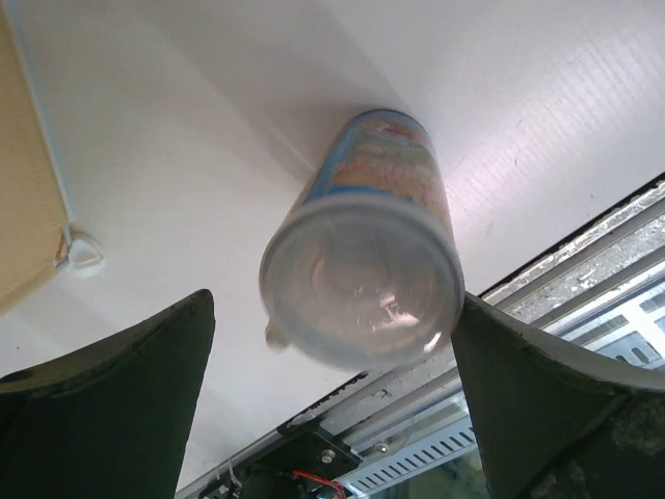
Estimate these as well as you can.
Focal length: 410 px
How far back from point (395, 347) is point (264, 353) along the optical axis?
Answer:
Around 21.6 cm.
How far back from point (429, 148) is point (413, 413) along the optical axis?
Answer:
Around 14.3 cm.
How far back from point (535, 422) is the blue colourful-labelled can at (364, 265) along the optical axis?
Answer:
Around 3.6 cm.
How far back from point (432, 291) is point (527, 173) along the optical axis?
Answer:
Around 11.6 cm.
